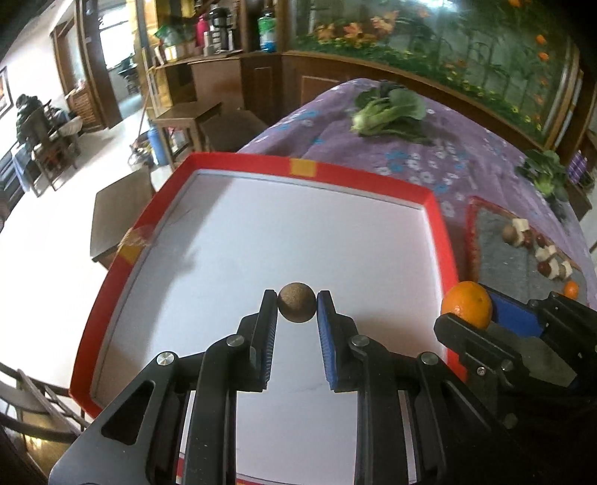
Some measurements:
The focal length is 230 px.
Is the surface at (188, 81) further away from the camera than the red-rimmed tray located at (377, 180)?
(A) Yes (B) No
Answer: A
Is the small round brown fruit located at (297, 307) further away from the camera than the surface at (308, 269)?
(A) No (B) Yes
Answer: A
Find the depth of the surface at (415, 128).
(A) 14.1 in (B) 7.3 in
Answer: A
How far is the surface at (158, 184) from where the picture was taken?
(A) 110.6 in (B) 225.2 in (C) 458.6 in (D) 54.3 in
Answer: D
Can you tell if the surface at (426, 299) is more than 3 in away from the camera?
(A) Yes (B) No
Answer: A
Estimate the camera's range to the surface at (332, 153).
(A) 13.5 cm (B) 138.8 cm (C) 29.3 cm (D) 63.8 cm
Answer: C
